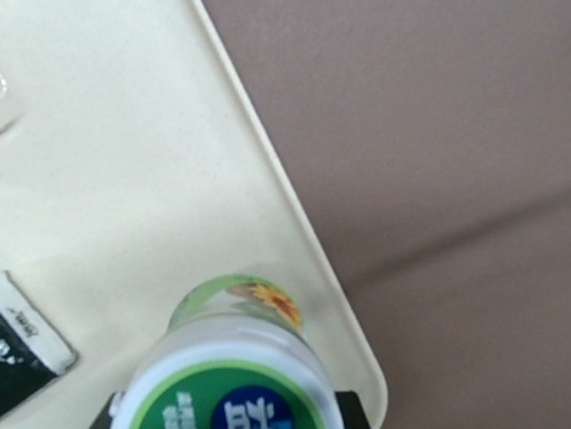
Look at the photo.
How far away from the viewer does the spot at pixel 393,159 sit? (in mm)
253 millimetres.
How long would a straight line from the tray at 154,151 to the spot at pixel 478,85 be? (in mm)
147 millimetres.
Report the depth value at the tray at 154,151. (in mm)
249 millimetres.
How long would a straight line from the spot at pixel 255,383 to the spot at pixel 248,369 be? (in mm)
4 millimetres.
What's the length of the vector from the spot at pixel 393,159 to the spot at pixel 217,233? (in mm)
87 millimetres.
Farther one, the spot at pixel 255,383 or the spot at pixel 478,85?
The spot at pixel 478,85.
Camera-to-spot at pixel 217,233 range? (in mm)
256 millimetres.
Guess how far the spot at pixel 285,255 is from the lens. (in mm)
257 millimetres.
